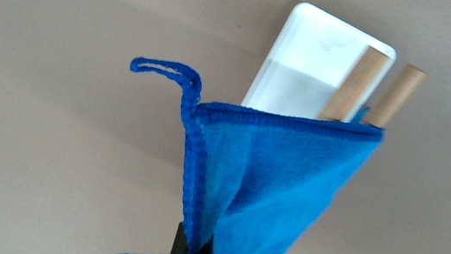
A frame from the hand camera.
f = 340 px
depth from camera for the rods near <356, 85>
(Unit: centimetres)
20.2 cm
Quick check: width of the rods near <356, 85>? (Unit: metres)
0.013 m
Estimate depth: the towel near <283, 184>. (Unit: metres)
0.205 m
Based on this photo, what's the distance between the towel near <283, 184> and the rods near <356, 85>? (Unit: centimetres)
7.4 cm
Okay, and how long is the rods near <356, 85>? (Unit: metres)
0.049 m
